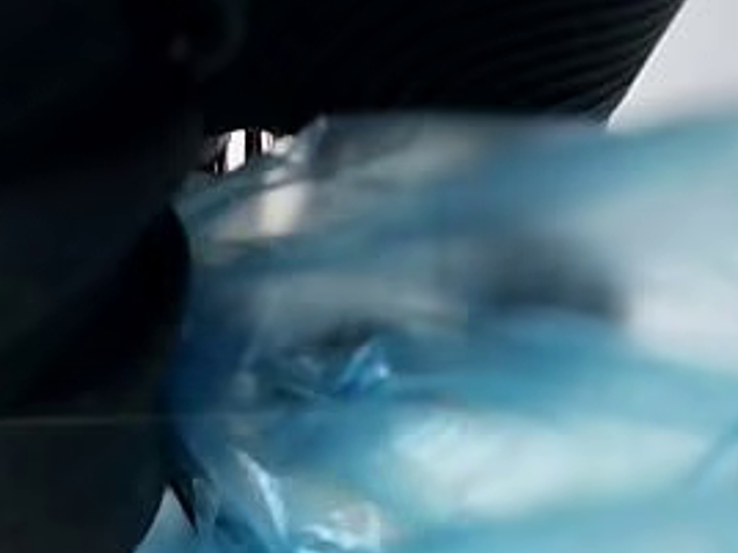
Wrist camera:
Operator: quick q: pixel <634, 295> under 6 inches from the cam?
(1) No (2) Yes
Robot: 2
Operator: Say how far pixel <634, 295> is from pixel <9, 342>.
(1) 5 inches (2) 3 inches
Robot: 2
Operator: Depth ordering question: pixel <373, 397> in front of pixel <9, 342> relative to the camera?
(1) Yes (2) No
Robot: 2
Operator: the depth at pixel <601, 215>?
(1) 4 inches (2) 2 inches
Robot: 1
Operator: depth of pixel <574, 474>
(1) 2 inches (2) 1 inch (3) 4 inches (4) 3 inches
Robot: 3
Operator: What's the 3D distance pixel <574, 474> to pixel <516, 39> (inches)? No need to be exact.
Robot: 2 inches
Operator: What's the distance to pixel <516, 39> from the camera position?
(1) 4 inches (2) 2 inches
Robot: 1
Operator: So how far away from us is pixel <560, 386> in this picture?
(1) 1 inch (2) 3 inches (3) 2 inches (4) 4 inches
Robot: 4
